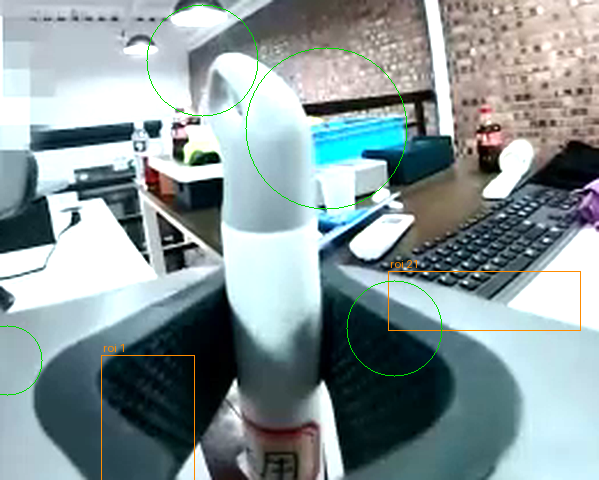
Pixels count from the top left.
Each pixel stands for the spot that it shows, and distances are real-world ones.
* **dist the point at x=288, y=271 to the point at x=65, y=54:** 16.9 ft.
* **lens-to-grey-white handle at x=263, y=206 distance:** 0.3 ft.
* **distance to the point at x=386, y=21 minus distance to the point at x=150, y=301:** 7.8 ft.
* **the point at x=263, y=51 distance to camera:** 12.8 ft.
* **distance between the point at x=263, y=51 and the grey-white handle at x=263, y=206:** 14.7 ft.
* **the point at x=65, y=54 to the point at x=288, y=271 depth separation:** 11.4 ft.
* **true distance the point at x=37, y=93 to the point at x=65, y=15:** 3.7 ft.
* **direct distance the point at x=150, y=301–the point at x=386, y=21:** 10.1 ft.
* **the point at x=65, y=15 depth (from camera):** 11.0 ft.
